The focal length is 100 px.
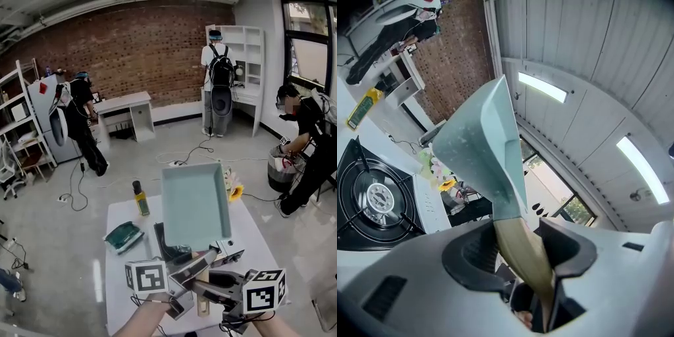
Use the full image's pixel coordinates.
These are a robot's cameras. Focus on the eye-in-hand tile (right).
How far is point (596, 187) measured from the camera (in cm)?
196.4

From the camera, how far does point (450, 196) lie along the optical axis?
1499mm

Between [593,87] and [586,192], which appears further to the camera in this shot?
[586,192]

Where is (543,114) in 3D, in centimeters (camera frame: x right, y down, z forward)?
(97.2, -146.3, 235.2)

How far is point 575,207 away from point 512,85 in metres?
4.166

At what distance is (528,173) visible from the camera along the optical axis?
293.0cm

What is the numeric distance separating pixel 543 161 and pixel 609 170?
1861 mm

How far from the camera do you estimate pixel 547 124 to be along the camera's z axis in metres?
2.456

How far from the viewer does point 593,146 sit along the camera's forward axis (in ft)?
5.079

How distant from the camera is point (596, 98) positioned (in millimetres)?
999

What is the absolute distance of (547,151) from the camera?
278.6 cm

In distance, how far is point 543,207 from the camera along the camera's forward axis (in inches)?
96.12

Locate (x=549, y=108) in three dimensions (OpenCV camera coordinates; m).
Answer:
(1.014, -1.469, 2.051)

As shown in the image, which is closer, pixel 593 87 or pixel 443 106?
pixel 593 87

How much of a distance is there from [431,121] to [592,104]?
3.840 m

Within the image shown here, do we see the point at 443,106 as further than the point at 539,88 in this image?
Yes

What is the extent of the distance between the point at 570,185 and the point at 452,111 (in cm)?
412.5
